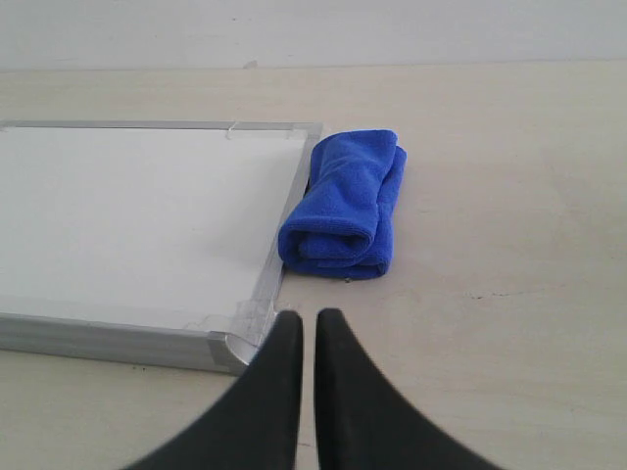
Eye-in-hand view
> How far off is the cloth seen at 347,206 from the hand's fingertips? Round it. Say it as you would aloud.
twenty-two centimetres
